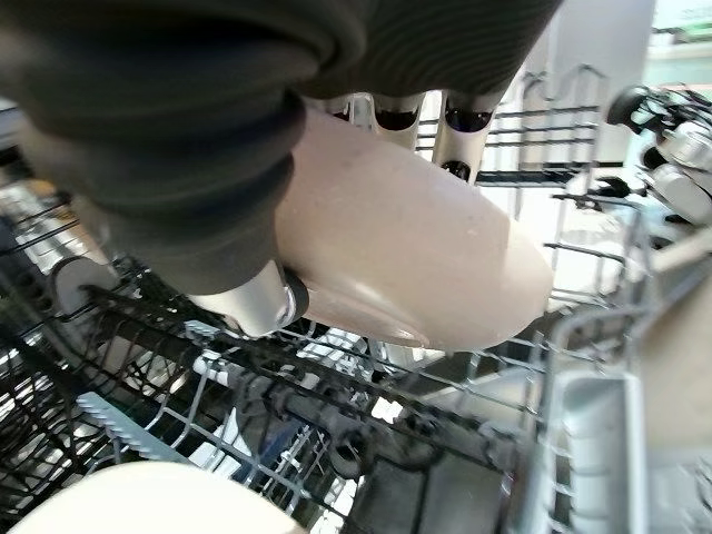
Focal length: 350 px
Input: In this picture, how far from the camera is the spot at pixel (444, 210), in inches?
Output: Roughly 4.1 inches.
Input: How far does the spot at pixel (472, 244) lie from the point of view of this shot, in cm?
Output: Its depth is about 10.8 centimeters.
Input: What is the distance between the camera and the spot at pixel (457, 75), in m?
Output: That's 0.082 meters.
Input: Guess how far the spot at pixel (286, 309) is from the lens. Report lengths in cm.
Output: Looks like 11.1 centimeters.
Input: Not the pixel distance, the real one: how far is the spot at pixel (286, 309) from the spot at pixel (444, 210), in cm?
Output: About 5.7 centimeters.
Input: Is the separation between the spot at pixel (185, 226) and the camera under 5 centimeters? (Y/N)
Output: N
